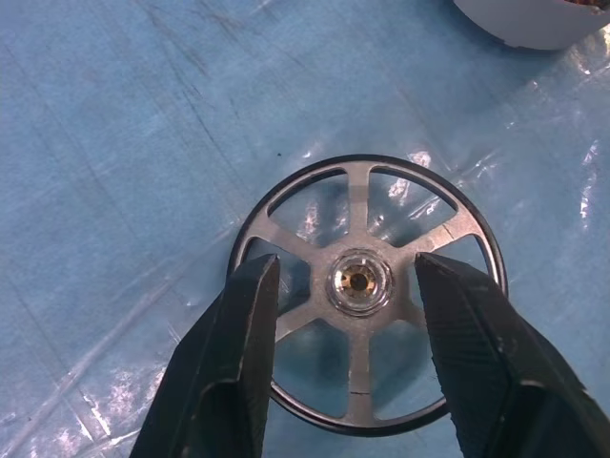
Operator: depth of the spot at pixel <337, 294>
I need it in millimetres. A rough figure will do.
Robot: 107 mm.
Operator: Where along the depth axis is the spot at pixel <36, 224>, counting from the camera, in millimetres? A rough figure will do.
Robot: 127 mm.
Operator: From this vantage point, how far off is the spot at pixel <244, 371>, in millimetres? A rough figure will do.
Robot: 63 mm.
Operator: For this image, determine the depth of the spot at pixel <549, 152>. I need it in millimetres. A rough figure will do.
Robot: 157 mm.
